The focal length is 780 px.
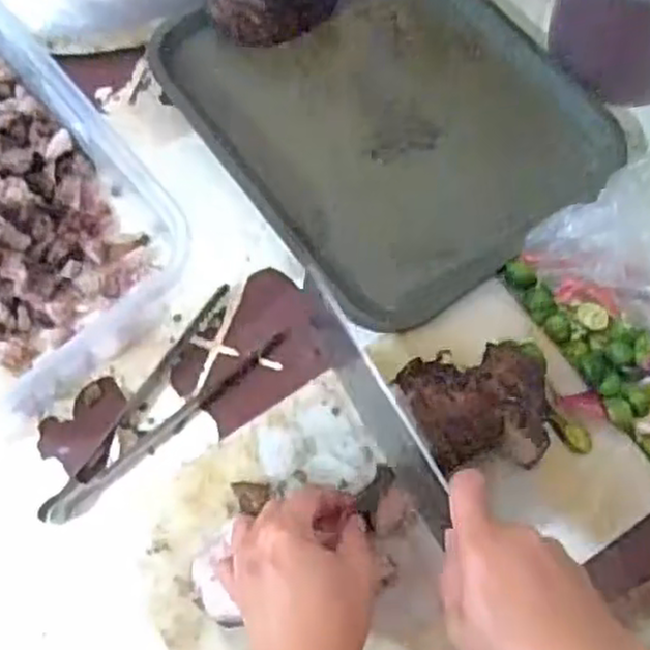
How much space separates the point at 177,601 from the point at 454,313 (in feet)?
0.881

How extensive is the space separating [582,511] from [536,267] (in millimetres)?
169

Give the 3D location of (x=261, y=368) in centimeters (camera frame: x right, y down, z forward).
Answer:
(-4.6, 3.2, 56.5)

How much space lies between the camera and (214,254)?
1.950 ft

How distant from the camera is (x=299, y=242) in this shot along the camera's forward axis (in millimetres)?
582

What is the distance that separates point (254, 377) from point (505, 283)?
195 millimetres

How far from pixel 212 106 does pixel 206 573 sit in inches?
14.15

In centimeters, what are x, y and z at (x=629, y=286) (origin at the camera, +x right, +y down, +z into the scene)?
(20.6, -2.6, 52.1)

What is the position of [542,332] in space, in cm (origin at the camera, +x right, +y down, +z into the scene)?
(15.4, 0.5, 54.6)

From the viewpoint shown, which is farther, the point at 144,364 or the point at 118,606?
the point at 144,364

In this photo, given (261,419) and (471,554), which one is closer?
(471,554)

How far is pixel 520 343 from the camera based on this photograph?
54.3cm

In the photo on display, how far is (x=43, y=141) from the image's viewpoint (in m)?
0.615

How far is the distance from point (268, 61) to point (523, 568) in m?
0.450

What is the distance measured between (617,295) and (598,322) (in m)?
0.023

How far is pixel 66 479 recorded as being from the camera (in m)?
0.538

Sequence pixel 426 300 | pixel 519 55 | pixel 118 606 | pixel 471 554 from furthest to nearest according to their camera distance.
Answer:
1. pixel 519 55
2. pixel 426 300
3. pixel 118 606
4. pixel 471 554

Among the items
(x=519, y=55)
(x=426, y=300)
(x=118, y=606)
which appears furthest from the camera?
(x=519, y=55)

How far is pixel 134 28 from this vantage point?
64.8 centimetres

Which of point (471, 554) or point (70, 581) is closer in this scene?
point (471, 554)

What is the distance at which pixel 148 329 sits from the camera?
56.6 cm

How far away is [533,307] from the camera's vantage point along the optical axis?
552mm

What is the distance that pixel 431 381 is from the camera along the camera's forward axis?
1.643ft
